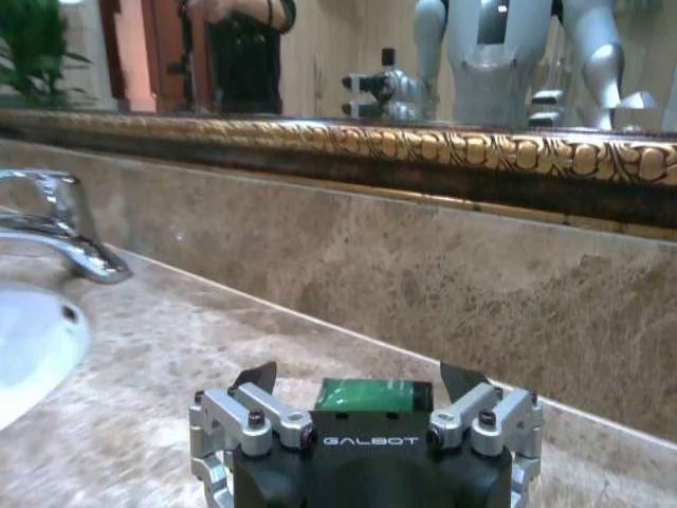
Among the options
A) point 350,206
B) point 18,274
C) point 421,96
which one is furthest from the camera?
point 421,96

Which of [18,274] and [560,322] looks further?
[18,274]

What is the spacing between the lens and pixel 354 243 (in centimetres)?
38.3

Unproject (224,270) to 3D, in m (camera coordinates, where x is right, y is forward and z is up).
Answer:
(-0.169, 0.494, -0.010)

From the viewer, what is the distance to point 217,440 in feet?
0.501

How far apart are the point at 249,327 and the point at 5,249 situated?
1.780 feet

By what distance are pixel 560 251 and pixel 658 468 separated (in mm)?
141

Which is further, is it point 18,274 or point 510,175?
point 18,274

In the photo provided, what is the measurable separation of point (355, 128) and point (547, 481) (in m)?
0.277

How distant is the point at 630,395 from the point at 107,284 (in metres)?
0.633

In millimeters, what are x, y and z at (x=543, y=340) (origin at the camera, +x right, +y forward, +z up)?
(182, 309, -53)

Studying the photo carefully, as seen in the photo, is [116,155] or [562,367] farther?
[116,155]

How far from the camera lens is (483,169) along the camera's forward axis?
0.300m

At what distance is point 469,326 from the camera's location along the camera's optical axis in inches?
13.34

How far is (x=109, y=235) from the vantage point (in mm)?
622

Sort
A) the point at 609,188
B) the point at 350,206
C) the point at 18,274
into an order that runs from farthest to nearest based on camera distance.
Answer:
the point at 18,274 → the point at 350,206 → the point at 609,188

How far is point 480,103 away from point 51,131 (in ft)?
3.579

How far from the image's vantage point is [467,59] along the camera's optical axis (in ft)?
3.270

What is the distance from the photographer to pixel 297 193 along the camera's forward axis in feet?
1.335

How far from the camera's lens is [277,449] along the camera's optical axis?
0.404 ft

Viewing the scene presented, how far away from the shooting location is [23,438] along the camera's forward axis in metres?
0.276

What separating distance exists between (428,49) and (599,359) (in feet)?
3.308

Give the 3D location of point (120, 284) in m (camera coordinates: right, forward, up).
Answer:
(-0.330, 0.506, -0.025)
